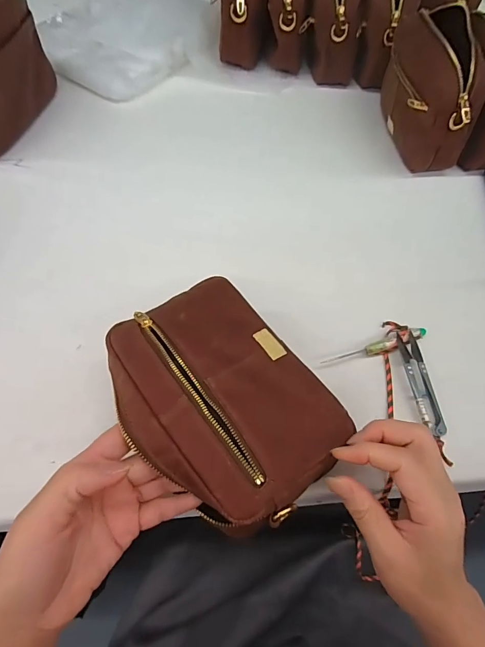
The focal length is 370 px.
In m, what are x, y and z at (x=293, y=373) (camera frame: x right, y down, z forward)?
(0.038, 0.038, 0.271)

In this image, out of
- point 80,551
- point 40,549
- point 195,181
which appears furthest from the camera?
point 195,181

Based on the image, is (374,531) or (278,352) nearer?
(374,531)

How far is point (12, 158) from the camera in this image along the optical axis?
512 millimetres

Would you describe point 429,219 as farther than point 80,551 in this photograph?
Yes

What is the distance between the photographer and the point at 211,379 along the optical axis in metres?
0.26

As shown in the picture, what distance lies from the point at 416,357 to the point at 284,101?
47.5 centimetres

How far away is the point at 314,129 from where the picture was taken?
0.58 metres

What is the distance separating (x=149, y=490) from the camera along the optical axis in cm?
25.3

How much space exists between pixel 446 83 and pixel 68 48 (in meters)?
0.55

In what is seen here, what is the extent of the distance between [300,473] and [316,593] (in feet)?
0.95

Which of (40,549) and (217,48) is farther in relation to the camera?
(217,48)

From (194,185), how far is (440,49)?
1.100 feet

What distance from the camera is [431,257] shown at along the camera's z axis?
46.9 centimetres

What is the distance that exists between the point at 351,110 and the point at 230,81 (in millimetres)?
201

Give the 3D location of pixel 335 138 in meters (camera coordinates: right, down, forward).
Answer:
(0.142, -0.279, 0.571)

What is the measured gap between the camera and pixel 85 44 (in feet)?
2.00

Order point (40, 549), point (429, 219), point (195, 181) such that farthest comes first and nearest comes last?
point (195, 181) > point (429, 219) > point (40, 549)

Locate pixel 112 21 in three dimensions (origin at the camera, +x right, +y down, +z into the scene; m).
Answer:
(-0.206, -0.478, 0.625)

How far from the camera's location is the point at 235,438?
23.5cm

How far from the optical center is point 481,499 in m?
0.45

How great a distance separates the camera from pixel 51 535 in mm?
191

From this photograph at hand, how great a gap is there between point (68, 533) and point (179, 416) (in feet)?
0.29
